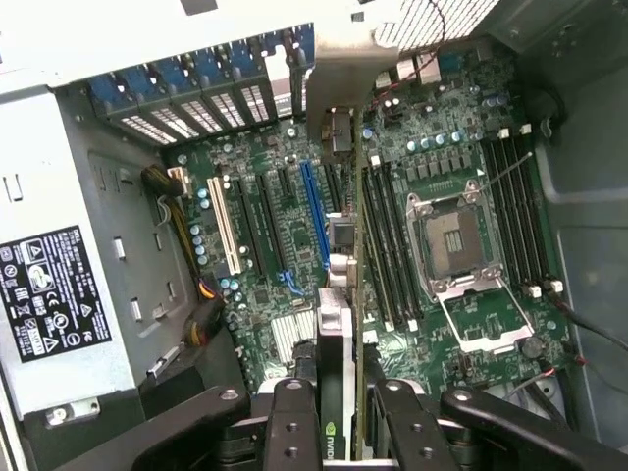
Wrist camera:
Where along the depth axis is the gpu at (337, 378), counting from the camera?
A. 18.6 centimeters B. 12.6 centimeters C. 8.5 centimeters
B. 12.6 centimeters
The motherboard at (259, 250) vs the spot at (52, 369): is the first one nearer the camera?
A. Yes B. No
B. No
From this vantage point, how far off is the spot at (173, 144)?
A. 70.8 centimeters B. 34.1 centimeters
B. 34.1 centimeters
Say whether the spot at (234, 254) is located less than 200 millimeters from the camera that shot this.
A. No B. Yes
A. No
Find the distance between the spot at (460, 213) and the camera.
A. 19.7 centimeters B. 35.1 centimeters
B. 35.1 centimeters
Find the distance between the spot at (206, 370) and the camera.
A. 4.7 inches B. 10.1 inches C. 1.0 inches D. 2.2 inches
B. 10.1 inches
